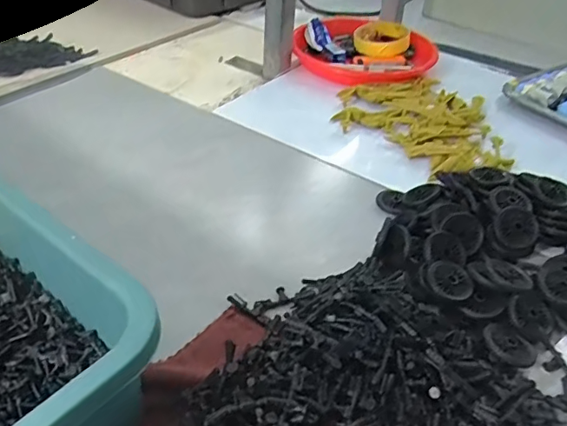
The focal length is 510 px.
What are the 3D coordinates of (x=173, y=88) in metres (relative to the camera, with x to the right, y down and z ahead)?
(-0.156, -0.176, 0.727)

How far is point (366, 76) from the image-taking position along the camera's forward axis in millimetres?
746

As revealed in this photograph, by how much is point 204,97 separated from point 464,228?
41.6 centimetres

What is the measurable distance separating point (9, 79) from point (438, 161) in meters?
0.570

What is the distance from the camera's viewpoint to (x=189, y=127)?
62.1 cm

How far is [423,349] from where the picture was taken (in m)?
0.345

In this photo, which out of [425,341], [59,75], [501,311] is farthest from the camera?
[59,75]

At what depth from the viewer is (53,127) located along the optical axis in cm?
59.3

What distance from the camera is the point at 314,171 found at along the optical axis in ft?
1.831

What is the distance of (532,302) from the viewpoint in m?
0.401

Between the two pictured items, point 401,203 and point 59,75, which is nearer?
point 401,203

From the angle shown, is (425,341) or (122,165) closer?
(425,341)

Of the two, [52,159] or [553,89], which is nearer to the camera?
[52,159]

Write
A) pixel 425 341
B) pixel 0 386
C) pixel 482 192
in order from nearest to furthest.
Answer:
pixel 0 386, pixel 425 341, pixel 482 192

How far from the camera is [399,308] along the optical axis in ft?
1.206

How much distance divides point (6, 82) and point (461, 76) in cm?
73.1

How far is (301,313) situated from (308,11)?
2.545 feet

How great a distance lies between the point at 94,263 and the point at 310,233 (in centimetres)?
23.5

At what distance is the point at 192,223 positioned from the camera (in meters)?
0.489

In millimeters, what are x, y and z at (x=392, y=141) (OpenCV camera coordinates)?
(130, -86, 616)

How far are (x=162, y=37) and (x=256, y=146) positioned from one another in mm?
388

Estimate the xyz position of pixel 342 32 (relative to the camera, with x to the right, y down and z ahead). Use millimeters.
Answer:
(101, -307, 878)

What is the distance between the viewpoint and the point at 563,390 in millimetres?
357
